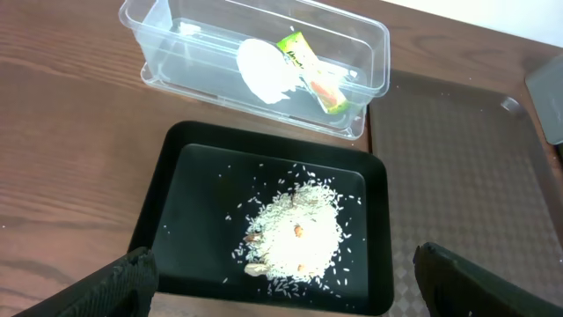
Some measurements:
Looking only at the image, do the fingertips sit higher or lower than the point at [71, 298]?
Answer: higher
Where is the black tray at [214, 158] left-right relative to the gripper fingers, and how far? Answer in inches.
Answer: 3.5 inches to the left
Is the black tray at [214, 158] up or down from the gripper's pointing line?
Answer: down
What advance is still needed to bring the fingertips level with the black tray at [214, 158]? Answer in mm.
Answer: approx. 259 millimetres
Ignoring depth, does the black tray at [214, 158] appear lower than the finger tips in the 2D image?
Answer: no
